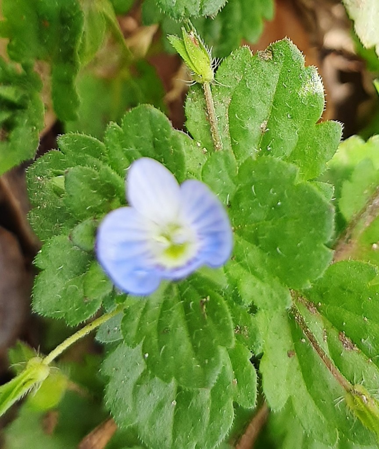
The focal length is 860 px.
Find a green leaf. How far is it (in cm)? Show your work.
Location: (268, 109)
Opposite edges: (192, 89), (338, 140)
Size in pixels = √((338 - 192)² + (140 - 89)²) = 155 px
True size ≈ 1.4 cm
Depth = focal length × true size / size in pixels = 860 × 1.4 / 155 = 7.8 cm
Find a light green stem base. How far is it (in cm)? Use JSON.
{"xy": [80, 334], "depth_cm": 6.9}
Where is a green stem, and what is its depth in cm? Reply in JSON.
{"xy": [316, 343], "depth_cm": 7.5}
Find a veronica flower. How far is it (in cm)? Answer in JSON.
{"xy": [162, 230], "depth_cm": 6.1}
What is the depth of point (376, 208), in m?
0.09
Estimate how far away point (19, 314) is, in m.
0.10
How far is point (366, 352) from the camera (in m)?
0.07
